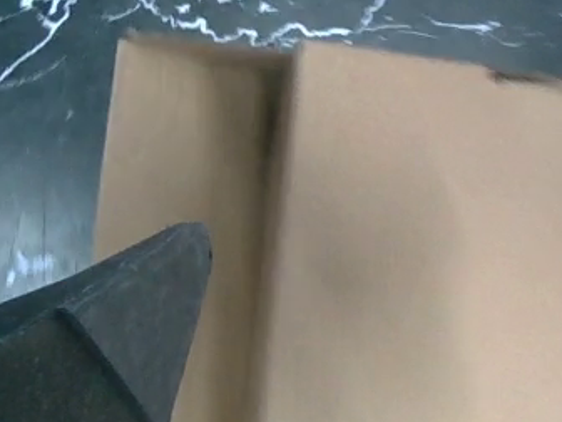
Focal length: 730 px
(1) In three-dimensional space, how far apart are the surface at (313, 409) and the surface at (266, 20)? Round it.
Solution: Looks like 14 cm.
(2) Which one is closer up, the surface at (266, 20) or the surface at (395, 339)?
Solution: That's the surface at (395, 339).
(3) How far back from the lens is the surface at (313, 409)? Round it.
Solution: The surface at (313, 409) sits about 22 cm away.
